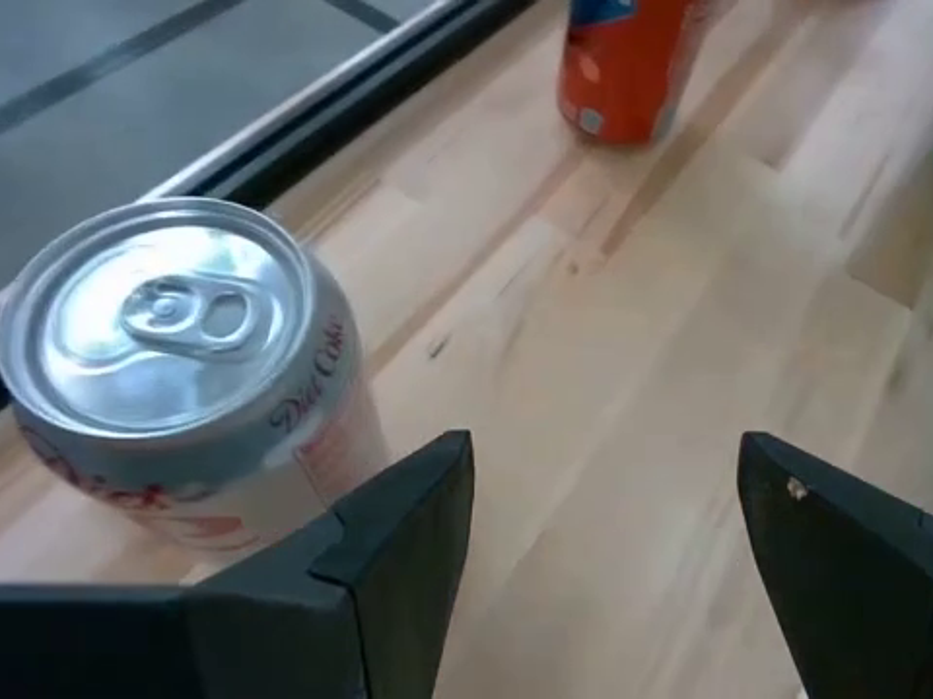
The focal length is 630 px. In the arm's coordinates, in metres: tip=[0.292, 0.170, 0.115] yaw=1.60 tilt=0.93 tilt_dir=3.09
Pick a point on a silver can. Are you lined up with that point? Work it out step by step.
Silver can: at (177, 348)
Where the gripper would land if lowered vertically: (546, 611)
Error right in the picture ~ -0.078 m
Error up in the picture ~ 0.019 m
Picture right, in the arm's axes = (cos(yaw), sin(yaw)) = (cos(1.60), sin(1.60)) = (-0.029, 1.000)
Picture up, in the arm's axes = (-sin(yaw), cos(yaw)) = (-1.000, -0.029)
Move = error right * picture right + error up * picture up = -0.078 * (-0.029, 1.000) + 0.019 * (-1.000, -0.029) = (-0.017, -0.079) m
New position = tip + move = (0.292, 0.170) + (-0.017, -0.079) = (0.275, 0.091) m
Distance to move = sqrt((-0.017)**2 + (-0.079)**2) = 0.081 m
Lined up (within 0.02 m)? 0.081 >= 0.02, so no
